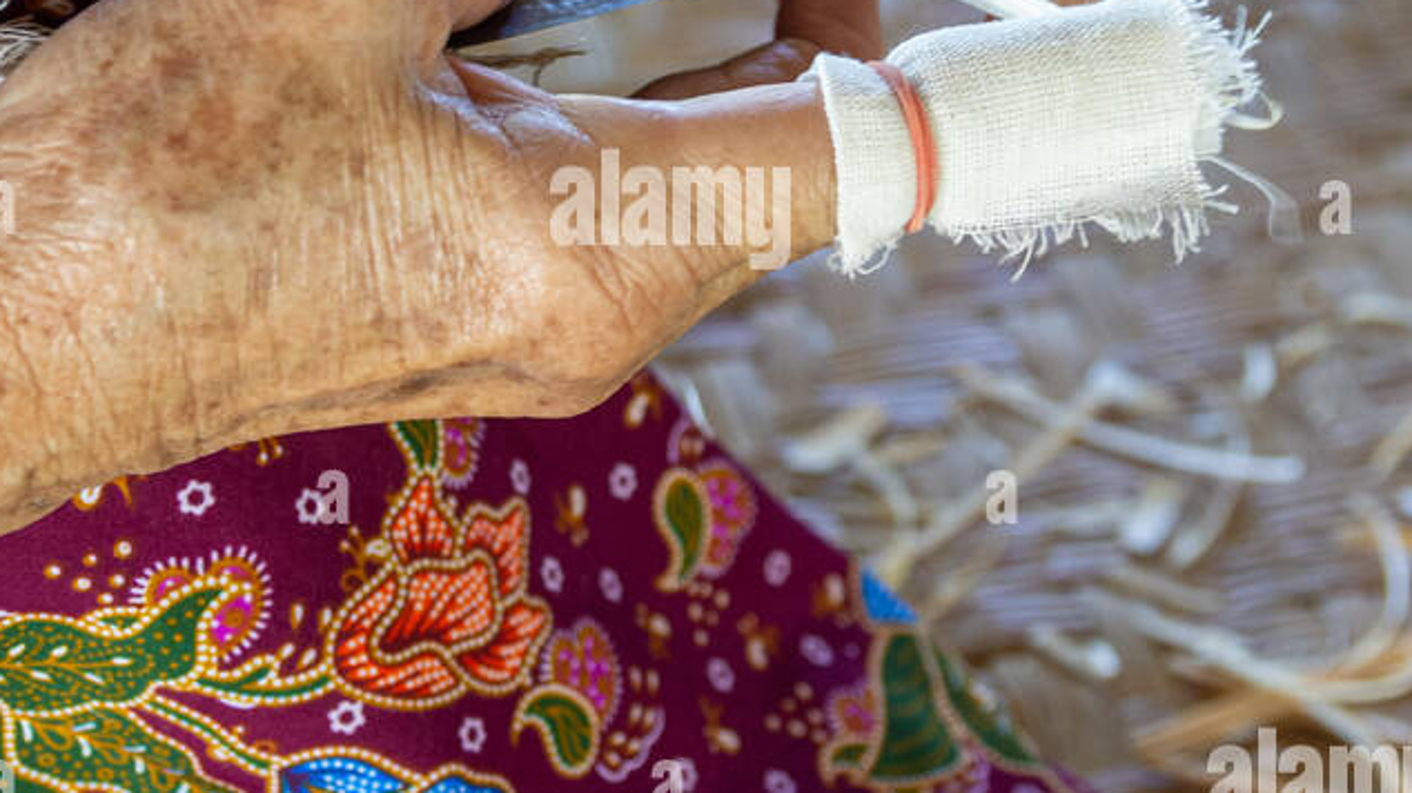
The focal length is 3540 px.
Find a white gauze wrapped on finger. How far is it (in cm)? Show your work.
Location: (1045, 125)
Endpoints: (836, 165), (1259, 85)
Size in the image = sqrt((1259 - 836)^2 + (165 - 85)^2) = 430 px
Real size: about 6.2 cm
Distance = focal length * real size / size in the image = 3540 * 6.2 / 430 = 51.0 cm
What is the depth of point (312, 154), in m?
0.486
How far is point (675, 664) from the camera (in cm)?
59.5
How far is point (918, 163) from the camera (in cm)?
50.6
